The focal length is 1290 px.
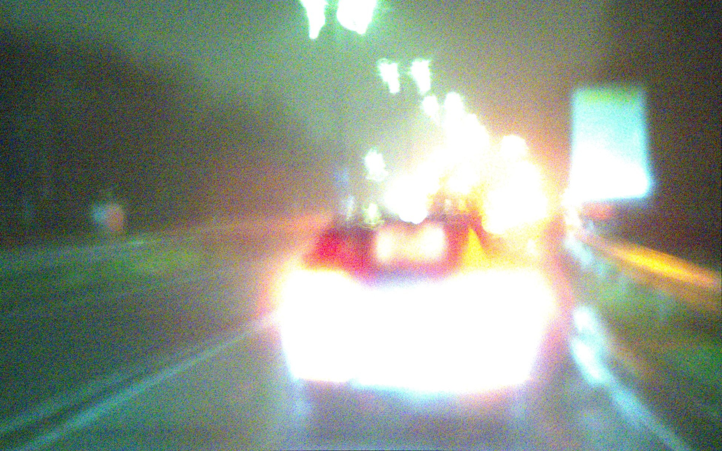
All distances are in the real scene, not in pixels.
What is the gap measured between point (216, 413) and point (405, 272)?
7.56 ft

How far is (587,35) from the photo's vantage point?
3965 cm

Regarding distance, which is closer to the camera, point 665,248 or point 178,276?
point 178,276

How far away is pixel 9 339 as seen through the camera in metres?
14.8

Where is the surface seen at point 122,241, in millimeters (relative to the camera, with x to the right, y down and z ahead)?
(-10774, 909, 58860)

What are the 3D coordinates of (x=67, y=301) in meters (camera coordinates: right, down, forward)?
(-4.58, 1.27, 20.30)

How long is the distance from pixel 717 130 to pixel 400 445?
110 feet

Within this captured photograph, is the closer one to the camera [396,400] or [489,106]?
[396,400]

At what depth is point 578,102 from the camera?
39.9 meters

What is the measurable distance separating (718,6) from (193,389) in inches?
1237

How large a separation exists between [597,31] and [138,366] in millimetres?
29608

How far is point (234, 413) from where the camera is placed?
9606 millimetres

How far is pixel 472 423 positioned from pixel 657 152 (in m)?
33.0

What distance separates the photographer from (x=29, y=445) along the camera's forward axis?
8.48m

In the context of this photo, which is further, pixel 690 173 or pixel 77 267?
pixel 690 173

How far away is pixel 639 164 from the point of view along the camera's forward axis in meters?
39.7

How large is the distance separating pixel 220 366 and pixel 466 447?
15.8 ft

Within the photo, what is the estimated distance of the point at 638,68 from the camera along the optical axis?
130 ft

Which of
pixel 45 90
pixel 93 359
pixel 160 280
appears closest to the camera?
pixel 93 359

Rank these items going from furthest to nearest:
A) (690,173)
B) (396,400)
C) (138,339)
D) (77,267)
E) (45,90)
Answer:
(45,90) > (690,173) > (77,267) > (138,339) > (396,400)

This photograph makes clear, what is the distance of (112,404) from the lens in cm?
1024

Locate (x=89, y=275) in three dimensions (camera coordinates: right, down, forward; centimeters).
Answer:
(-524, 106, 2507)

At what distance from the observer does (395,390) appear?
7.92 metres
